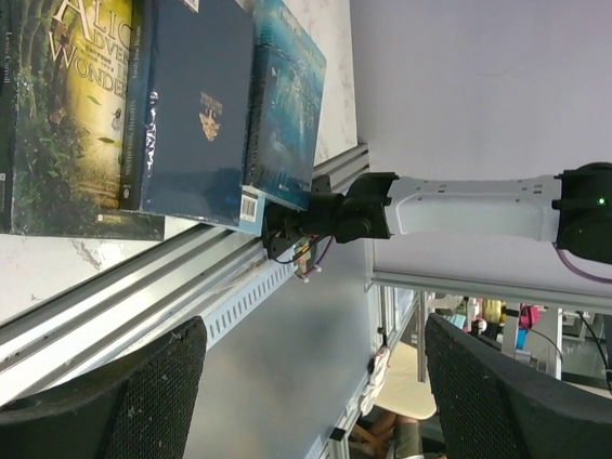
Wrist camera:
Input: Do you disagree or agree: the gripper isn't to the right of the navy book at pixel (192,51) in the wrist camera image.
Output: Disagree.
Input: Swinging the camera left or right would put the navy book at pixel (192,51) farther from the centre of view. Which is it?
Output: Right.
